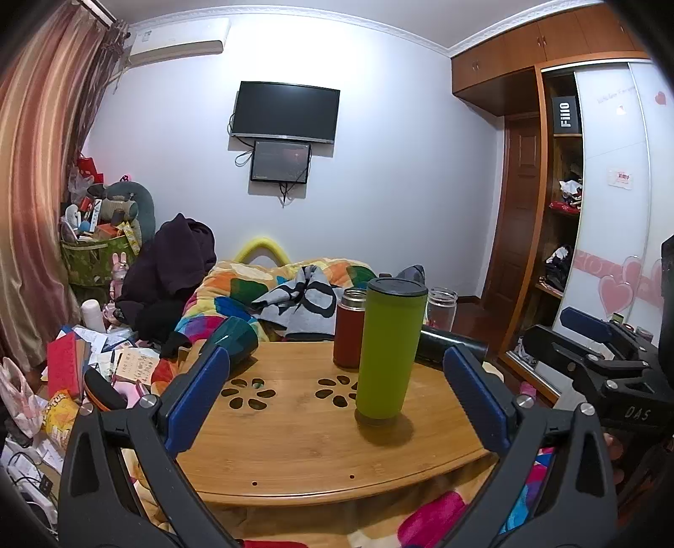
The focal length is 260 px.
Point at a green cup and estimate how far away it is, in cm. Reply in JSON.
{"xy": [396, 301], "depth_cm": 24.2}
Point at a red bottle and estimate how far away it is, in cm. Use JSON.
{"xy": [349, 320], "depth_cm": 40.4}
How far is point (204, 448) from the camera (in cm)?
21.4
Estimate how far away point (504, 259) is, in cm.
220.1
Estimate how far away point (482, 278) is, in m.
2.498
